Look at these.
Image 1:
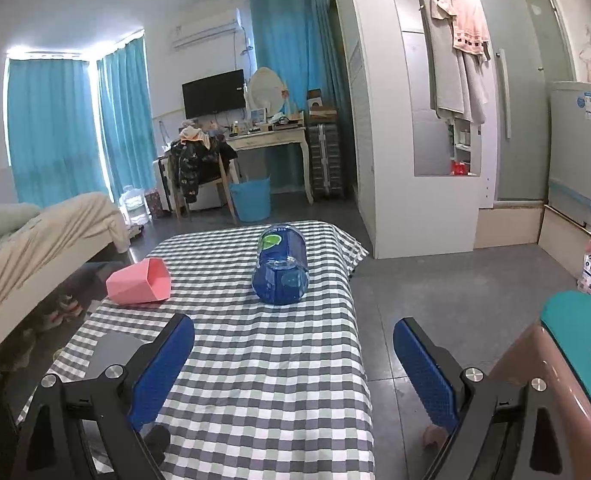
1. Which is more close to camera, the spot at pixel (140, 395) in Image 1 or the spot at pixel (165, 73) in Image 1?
spot at pixel (140, 395) in Image 1
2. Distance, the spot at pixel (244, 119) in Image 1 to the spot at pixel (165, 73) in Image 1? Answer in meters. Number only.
1.21
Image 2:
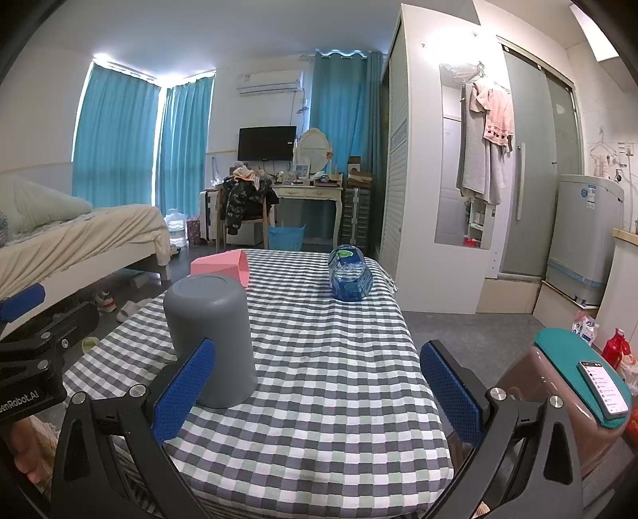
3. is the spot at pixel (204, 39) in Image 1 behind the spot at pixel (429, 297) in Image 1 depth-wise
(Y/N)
Y
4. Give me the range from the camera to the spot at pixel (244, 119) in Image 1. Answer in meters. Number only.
2.53
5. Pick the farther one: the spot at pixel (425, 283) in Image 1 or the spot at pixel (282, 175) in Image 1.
spot at pixel (282, 175) in Image 1
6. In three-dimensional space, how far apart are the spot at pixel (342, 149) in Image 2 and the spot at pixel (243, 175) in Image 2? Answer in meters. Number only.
1.34
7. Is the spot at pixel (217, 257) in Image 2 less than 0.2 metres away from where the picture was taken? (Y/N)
N
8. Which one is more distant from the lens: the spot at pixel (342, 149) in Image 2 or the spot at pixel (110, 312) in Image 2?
spot at pixel (342, 149) in Image 2
